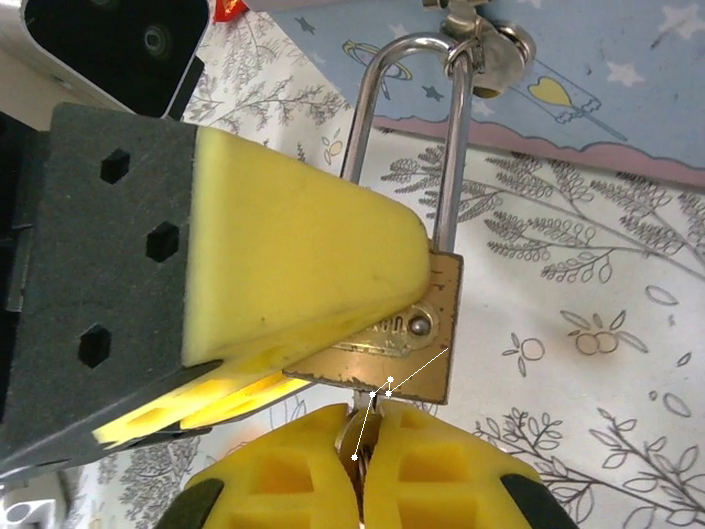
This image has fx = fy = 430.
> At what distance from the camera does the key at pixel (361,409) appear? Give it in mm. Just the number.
82
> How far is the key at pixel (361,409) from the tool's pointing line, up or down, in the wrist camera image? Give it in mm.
12 up
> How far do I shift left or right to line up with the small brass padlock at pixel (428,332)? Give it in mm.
11 right
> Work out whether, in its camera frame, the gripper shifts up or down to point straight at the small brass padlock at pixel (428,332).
up
